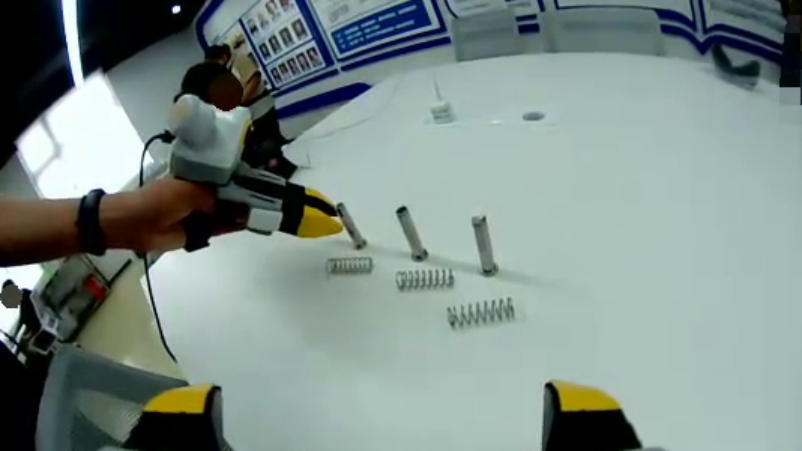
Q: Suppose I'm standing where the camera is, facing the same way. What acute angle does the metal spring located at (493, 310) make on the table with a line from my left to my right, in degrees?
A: 6
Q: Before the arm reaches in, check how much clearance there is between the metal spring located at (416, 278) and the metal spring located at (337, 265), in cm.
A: 3.7
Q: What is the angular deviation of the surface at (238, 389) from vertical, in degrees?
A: 90
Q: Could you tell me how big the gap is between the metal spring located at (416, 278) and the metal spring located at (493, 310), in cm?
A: 3.0
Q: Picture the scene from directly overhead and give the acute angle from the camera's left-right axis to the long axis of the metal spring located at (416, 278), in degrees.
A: 12
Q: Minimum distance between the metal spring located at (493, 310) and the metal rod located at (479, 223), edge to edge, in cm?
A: 3.0
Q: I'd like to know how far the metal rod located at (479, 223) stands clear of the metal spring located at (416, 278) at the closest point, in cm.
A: 2.5
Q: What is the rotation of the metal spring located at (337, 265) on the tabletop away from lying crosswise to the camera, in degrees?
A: 16
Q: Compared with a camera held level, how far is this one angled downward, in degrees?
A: 34
